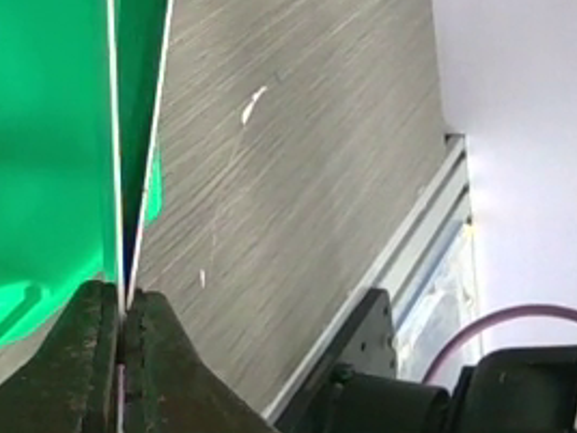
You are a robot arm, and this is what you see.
Q1. how far the surface at <515, 240> from the surface at <87, 102>
Report lengths in centimetres. Digits only.
A1. 61.6

Q2. How far does the camera sit from the surface at <169, 272>? Report lengths in centimetres. Digits only.
A2. 39.2

Q3. What's the front-to-back distance from the surface at <87, 102> to the surface at <190, 57>, relative to the camera? Report lengths in centimetres. Digits only.
A3. 16.4

Q4. Is the distance from the camera to the surface at <37, 412> smaller than the distance from the camera to the surface at <515, 240>? Write 1 for yes and 0 for no.
A4. 1

Q5. Camera distance of the surface at <33, 85>? Report lengths in centimetres. Digits only.
A5. 23.9

